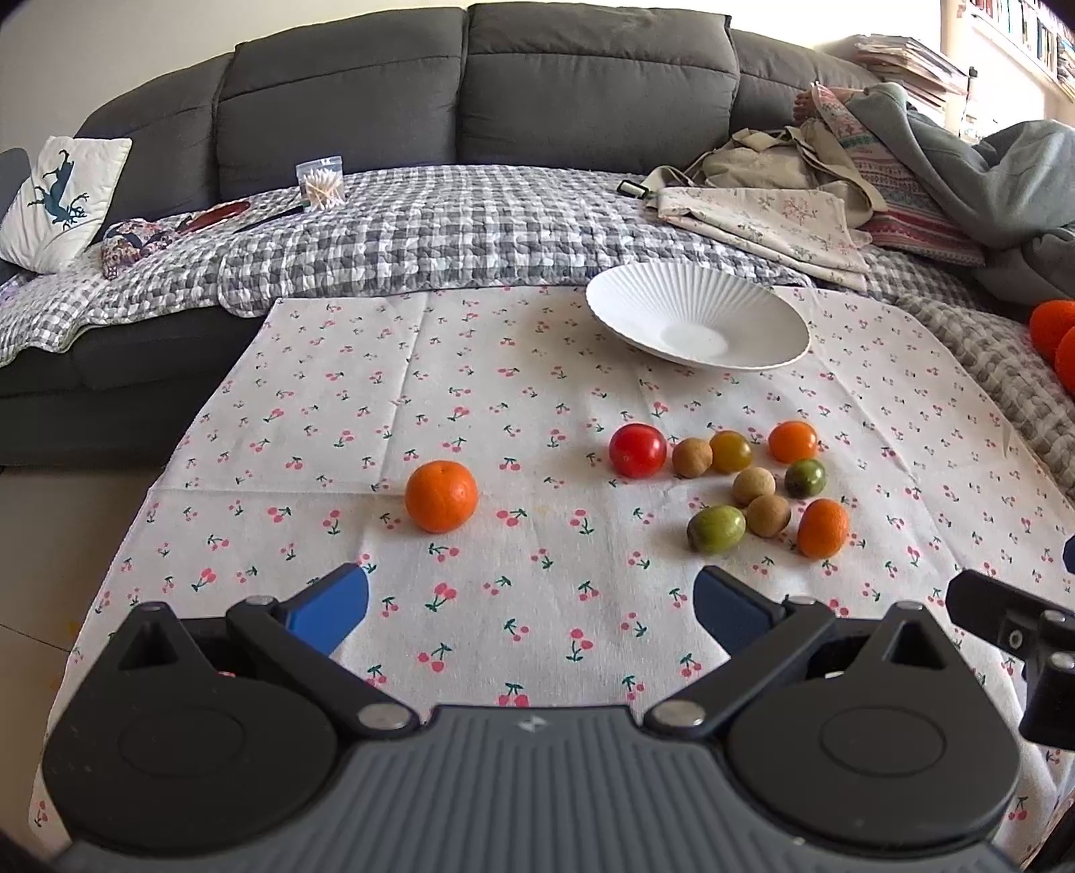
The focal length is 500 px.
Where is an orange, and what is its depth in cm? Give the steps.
Position in the image: (442, 489)
Edge pixels: (408, 512), (473, 479)
Apparent size = √((473 - 408)² + (512 - 479)²) = 73 px
Actual size ≈ 4.2 cm
Distance = focal length · actual size / apparent size = 500 · 4.2 / 73 = 28.8 cm
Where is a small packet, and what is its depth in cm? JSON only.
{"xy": [319, 177], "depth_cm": 60.5}
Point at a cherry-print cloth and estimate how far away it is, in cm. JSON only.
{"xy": [557, 595], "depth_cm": 25.8}
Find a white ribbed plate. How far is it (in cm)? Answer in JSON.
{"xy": [684, 313], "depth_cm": 48.2}
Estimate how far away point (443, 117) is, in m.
0.861
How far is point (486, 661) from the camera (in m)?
0.228
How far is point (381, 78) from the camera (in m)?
0.802
